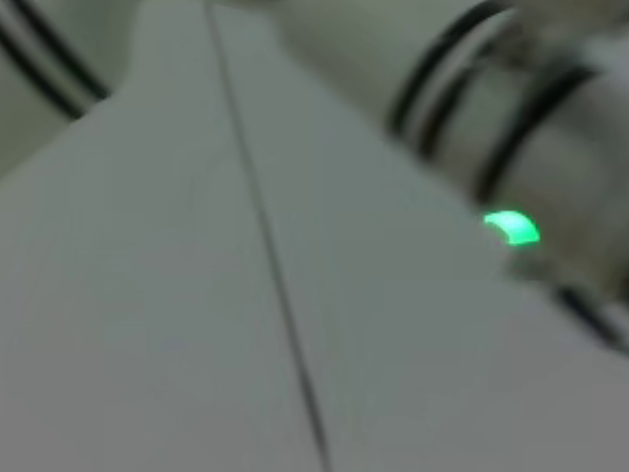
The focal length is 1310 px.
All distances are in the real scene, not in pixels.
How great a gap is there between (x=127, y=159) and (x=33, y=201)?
63 mm

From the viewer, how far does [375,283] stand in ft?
2.74

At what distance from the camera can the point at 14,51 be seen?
0.46 meters

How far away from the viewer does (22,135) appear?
473mm

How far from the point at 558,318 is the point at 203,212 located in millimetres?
235

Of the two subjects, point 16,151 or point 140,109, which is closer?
point 16,151

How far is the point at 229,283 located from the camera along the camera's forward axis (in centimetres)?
82.4

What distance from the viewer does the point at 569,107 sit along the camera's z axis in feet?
1.46

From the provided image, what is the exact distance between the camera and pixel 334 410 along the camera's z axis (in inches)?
32.69

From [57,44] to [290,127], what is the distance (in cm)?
37.5

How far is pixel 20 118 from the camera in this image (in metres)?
0.47

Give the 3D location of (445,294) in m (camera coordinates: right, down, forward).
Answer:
(0.083, 0.037, 0.840)

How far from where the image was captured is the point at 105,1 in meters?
0.46

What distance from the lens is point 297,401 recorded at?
828mm

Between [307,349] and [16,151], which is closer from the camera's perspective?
[16,151]

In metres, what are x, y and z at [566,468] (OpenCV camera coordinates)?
(0.158, 0.146, 0.845)

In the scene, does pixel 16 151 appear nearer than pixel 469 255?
Yes

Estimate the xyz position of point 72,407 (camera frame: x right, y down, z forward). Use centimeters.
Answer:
(-14.9, 10.6, 81.0)

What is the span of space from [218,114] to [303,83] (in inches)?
2.26

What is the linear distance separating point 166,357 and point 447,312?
7.06 inches
